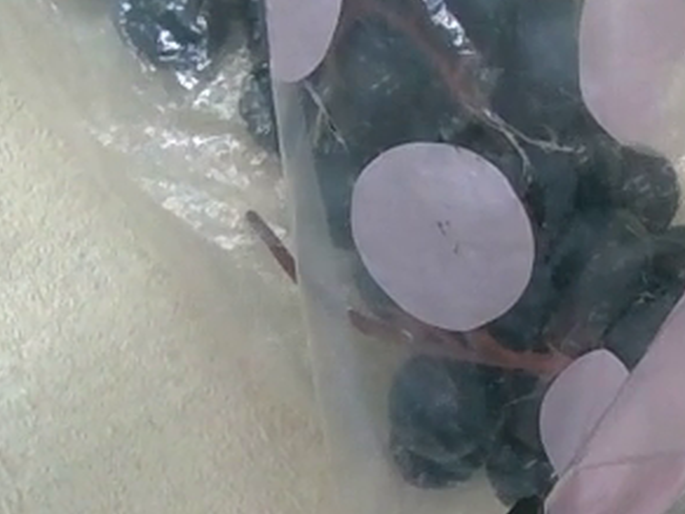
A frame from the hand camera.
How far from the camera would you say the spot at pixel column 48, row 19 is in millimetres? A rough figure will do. 196mm
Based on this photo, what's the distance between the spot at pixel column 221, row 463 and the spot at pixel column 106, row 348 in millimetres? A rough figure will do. 29mm
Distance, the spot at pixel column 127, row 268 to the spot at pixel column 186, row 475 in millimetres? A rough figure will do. 39mm
